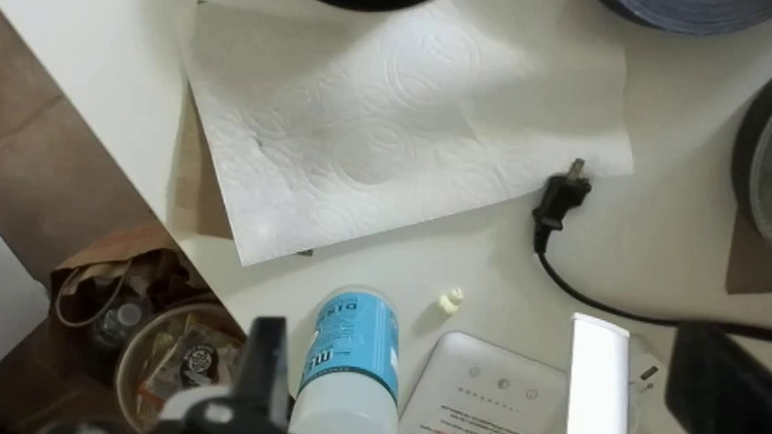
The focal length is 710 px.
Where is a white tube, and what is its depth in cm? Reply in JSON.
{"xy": [598, 410], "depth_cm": 37.1}
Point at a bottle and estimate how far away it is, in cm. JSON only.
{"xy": [351, 350], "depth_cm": 43.5}
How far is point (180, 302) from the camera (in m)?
0.94
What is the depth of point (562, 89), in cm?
45.9
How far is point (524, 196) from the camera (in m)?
0.50
